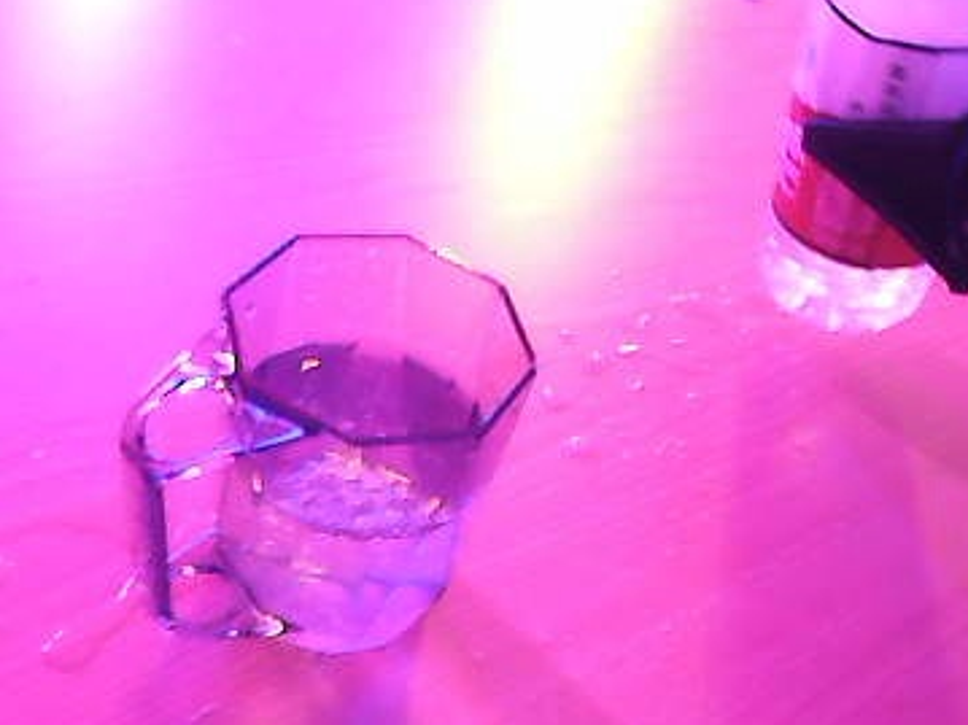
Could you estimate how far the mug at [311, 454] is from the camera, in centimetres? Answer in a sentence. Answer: Looking through the camera, the mug at [311, 454] is about 29.4 centimetres away.
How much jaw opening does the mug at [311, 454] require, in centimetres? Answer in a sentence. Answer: Width-wise, the mug at [311, 454] comes in at 8.7 centimetres.
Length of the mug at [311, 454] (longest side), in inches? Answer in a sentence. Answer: In real life, the mug at [311, 454] is about 4.9 inches long.
